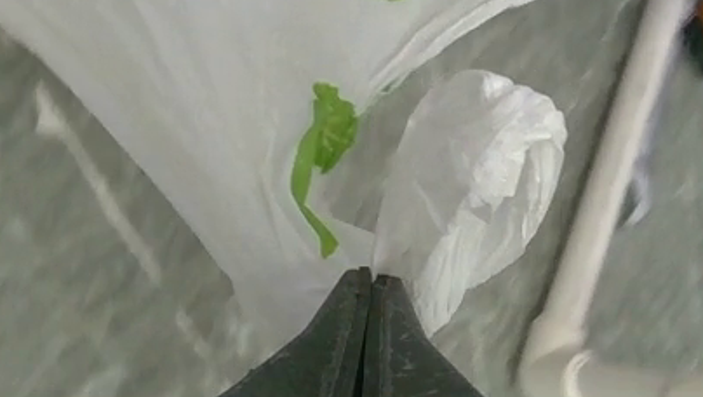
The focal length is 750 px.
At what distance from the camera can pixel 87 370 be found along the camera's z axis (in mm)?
329

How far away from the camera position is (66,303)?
0.33 metres

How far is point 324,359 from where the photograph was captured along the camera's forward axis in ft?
0.32

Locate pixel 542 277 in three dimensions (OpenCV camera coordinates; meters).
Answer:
(0.122, 0.050, 0.470)

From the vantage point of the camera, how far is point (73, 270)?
329 mm

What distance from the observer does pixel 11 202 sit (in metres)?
0.32

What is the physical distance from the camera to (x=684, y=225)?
553mm

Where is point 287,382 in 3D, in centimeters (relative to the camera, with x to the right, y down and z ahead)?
(-0.7, 2.2, 9.0)

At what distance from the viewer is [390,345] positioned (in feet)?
0.34

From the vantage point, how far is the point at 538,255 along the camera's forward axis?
47.0 cm

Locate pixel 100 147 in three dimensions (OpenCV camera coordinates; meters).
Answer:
(-0.110, -0.023, 0.339)

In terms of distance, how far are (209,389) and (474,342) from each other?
0.16 metres

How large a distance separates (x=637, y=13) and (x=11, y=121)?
0.43 metres

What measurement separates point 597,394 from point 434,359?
335mm

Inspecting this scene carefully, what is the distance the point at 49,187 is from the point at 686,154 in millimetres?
450

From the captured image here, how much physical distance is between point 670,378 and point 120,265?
26.7cm

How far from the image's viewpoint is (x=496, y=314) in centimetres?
44.9

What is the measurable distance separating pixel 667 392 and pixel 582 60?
0.791ft
